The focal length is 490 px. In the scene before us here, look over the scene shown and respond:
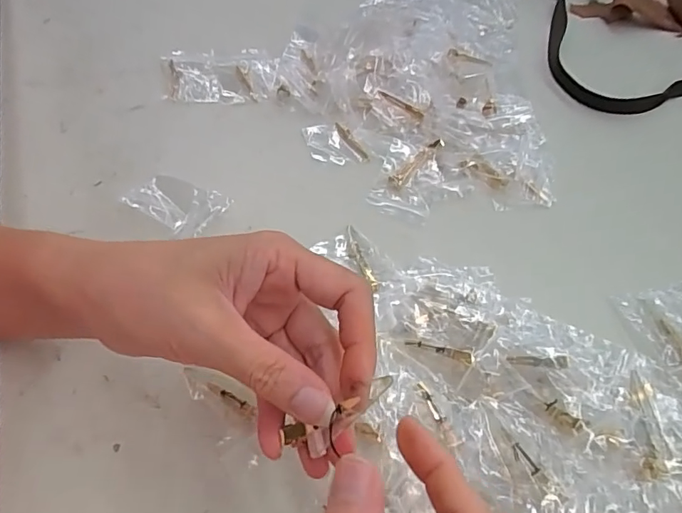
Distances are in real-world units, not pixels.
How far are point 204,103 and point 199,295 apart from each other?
282 millimetres

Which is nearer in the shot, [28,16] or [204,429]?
[204,429]

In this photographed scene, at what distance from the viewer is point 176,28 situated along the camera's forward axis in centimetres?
57.7

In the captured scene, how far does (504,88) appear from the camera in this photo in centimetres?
43.1

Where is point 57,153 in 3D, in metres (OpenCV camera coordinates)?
(-0.221, -0.080, 0.389)

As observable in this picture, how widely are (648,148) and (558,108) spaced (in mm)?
87

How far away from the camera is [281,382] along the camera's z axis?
0.196 m

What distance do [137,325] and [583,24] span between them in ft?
1.801

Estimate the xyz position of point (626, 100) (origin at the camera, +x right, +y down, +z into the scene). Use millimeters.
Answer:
(258, -141, 438)

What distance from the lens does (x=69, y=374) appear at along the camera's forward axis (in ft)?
0.940

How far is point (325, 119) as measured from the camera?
1.364 ft

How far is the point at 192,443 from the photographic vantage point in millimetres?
267

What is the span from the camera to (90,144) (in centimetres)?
39.6

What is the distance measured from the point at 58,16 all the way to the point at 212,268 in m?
0.442

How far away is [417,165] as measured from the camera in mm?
384

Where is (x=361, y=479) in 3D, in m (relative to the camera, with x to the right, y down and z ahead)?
(0.007, 0.074, 0.164)

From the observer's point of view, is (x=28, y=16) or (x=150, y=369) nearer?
(x=150, y=369)

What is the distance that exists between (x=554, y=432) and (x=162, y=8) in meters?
0.593

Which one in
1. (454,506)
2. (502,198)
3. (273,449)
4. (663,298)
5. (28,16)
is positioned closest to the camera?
(454,506)

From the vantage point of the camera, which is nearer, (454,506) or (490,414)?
(454,506)

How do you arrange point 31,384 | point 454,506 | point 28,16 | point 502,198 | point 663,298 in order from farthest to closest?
point 28,16 > point 502,198 > point 663,298 > point 31,384 > point 454,506

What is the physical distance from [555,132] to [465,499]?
359 millimetres

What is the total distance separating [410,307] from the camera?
1.017 feet
